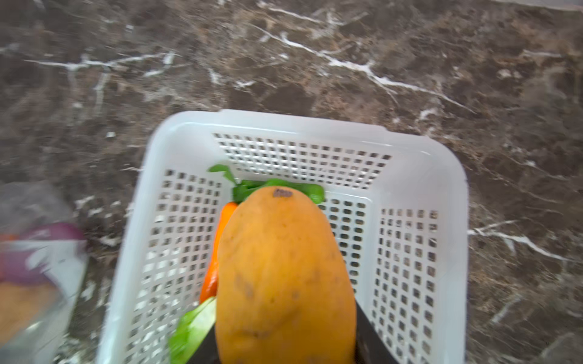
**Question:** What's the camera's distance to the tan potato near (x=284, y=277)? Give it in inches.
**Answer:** 2.3 inches.

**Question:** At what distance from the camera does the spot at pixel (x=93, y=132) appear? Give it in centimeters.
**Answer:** 32.1 centimeters.

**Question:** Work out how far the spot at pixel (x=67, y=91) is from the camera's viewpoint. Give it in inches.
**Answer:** 13.3 inches.

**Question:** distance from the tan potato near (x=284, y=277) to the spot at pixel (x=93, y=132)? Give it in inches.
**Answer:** 16.4 inches.

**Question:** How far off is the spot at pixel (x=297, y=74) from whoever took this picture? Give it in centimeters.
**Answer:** 29.3 centimeters.

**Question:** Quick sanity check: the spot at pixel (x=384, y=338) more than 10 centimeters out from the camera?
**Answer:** Yes.

